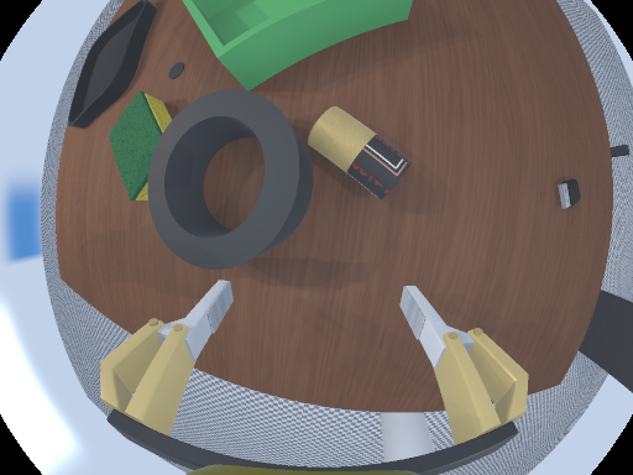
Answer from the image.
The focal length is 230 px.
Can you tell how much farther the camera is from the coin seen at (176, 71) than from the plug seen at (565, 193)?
1.8 inches.

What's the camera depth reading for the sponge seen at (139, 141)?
5.5 inches.

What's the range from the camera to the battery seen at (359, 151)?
4.8 inches.

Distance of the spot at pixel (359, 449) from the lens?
46.0 inches.

